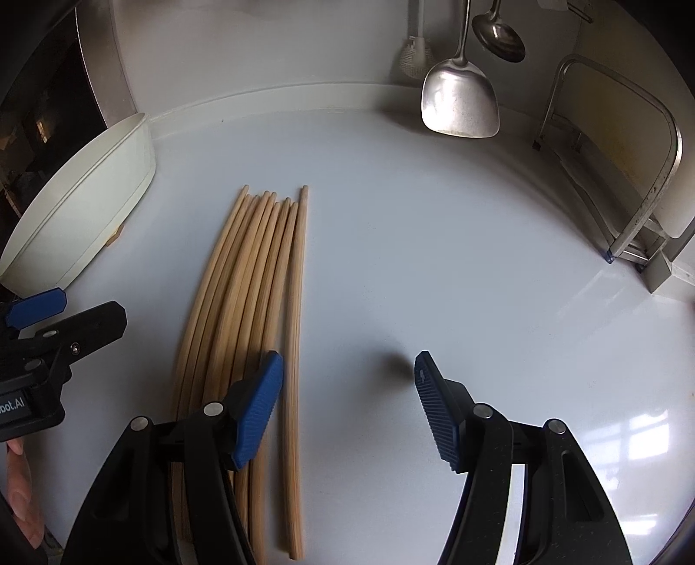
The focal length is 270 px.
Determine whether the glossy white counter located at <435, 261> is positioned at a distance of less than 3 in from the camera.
no
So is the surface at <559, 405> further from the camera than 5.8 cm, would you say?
yes
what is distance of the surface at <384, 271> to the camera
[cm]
15.5 cm
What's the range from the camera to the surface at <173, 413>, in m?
0.108 m
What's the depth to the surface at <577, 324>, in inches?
5.1 in
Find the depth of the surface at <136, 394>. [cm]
11.4 cm
